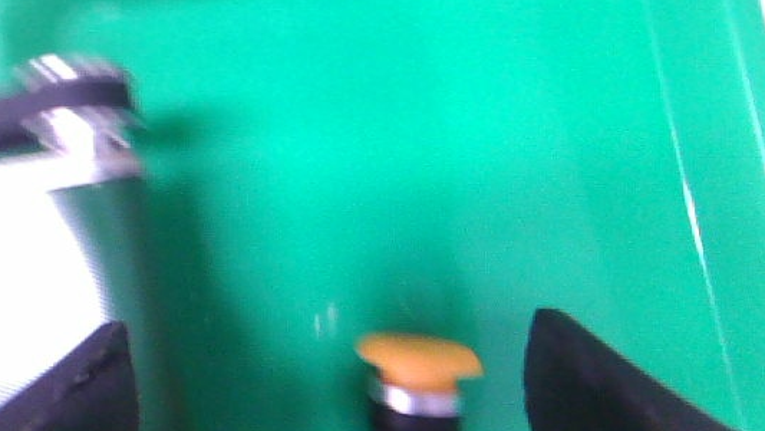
With respect to the gripper tips, the lateral displacement of the green tray located at (449, 104) is 4 centimeters to the right.
